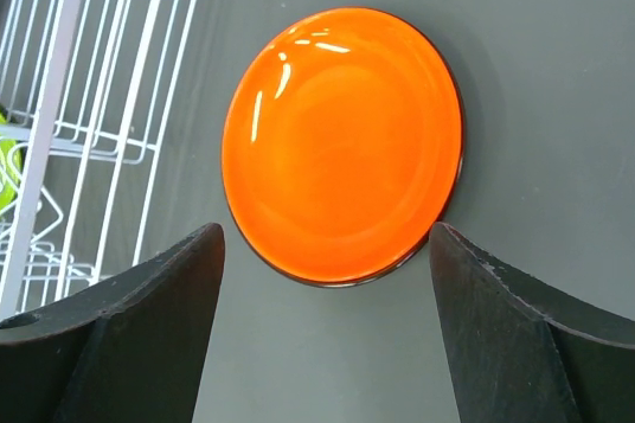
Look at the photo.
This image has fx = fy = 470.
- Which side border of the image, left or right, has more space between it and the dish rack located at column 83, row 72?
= right
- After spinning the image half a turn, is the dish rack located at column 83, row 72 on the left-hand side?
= no
